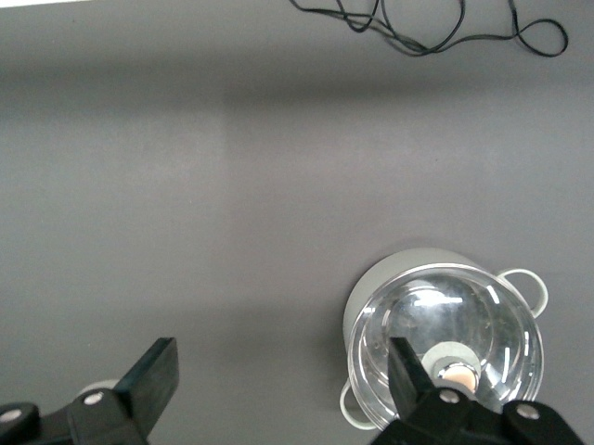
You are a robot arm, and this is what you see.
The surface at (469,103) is 0.0 centimeters above the tabletop.
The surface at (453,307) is 4.6 centimeters above the tabletop.
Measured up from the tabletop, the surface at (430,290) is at 4.5 centimeters.
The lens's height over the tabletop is 58.3 centimeters.
